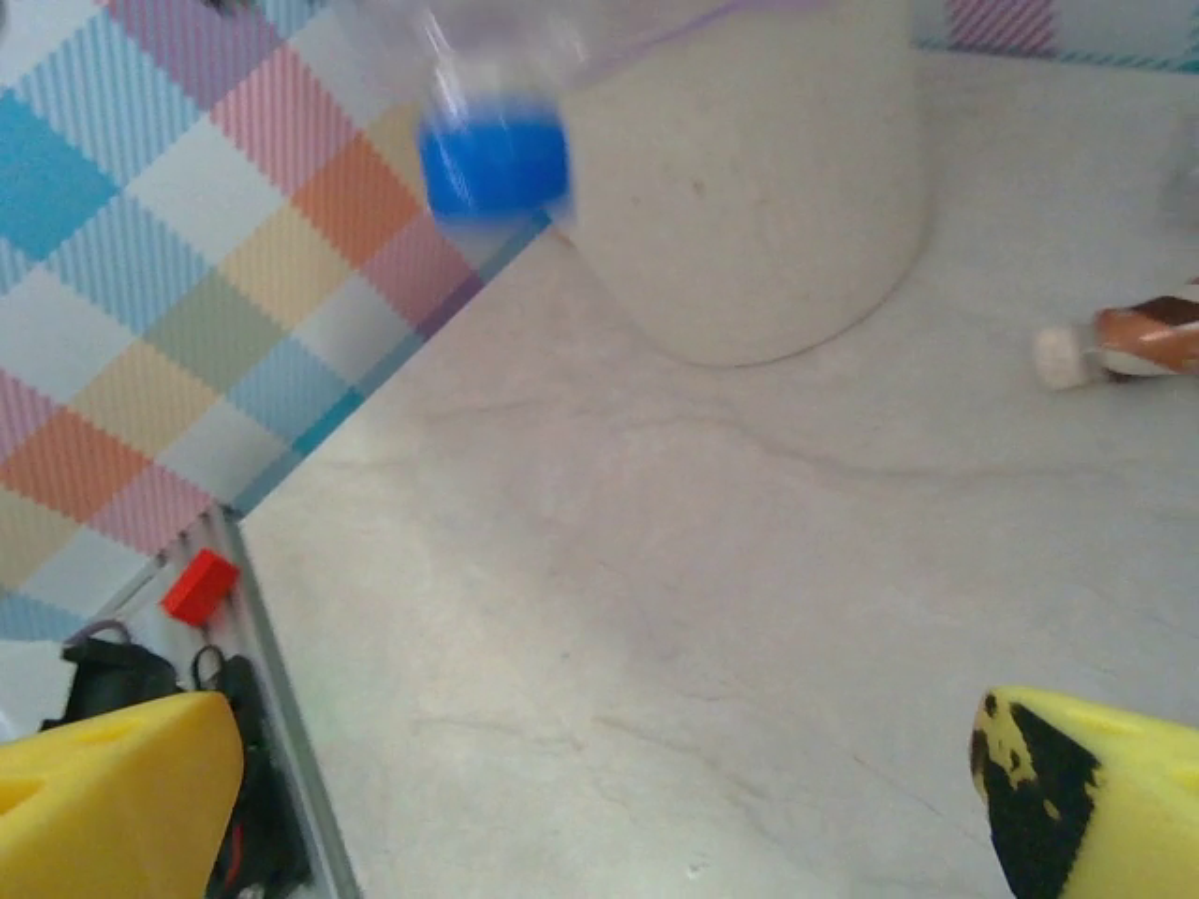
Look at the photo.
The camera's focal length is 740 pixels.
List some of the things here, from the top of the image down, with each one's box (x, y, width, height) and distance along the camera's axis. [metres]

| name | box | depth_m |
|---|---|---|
| beige cylindrical container | [566, 0, 363, 365] | 0.367 |
| brown and white tube | [1034, 279, 165, 111] | 0.332 |
| red block | [161, 549, 79, 78] | 0.627 |

